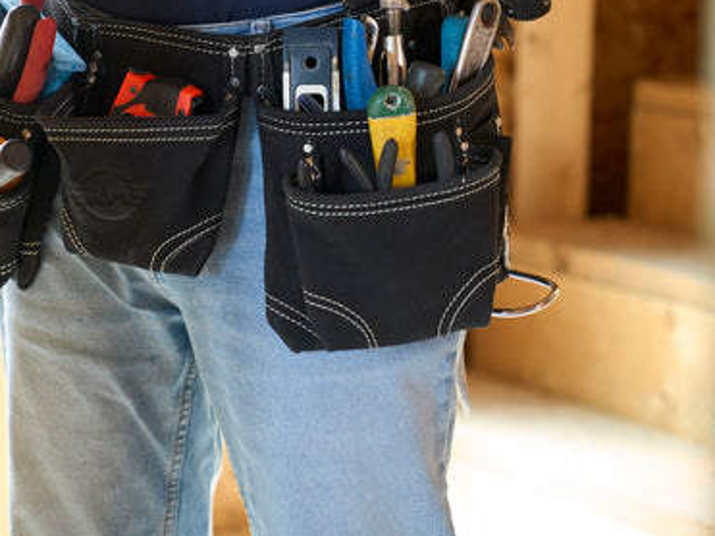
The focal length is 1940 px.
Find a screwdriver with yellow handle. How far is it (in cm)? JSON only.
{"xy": [397, 132], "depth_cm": 139.0}
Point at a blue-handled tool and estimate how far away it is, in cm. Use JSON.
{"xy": [355, 64], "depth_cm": 140.7}
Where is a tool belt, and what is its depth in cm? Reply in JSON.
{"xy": [191, 164], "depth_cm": 141.7}
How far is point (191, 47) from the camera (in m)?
1.455
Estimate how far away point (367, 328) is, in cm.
136.4
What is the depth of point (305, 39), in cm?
141.2
